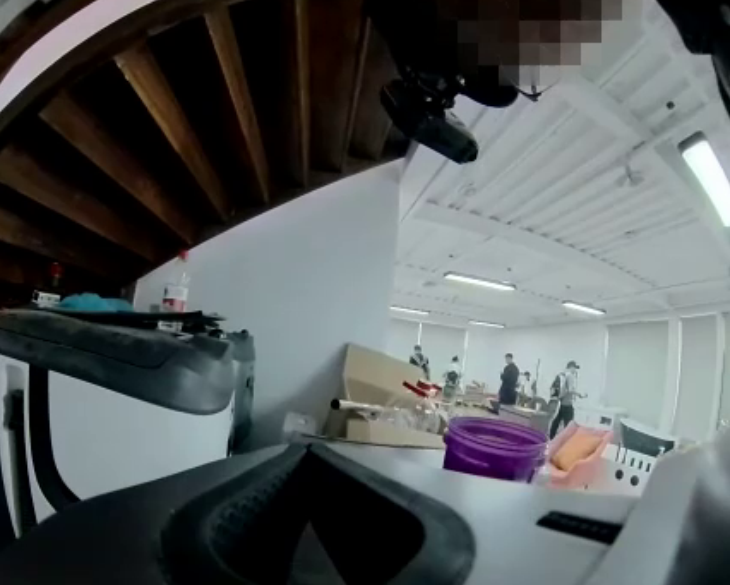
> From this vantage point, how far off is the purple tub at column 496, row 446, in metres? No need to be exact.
Roughly 0.31m.
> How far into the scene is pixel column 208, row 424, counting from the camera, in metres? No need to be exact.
Roughly 0.34m.
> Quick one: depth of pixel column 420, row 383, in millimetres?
Roughly 1030mm.
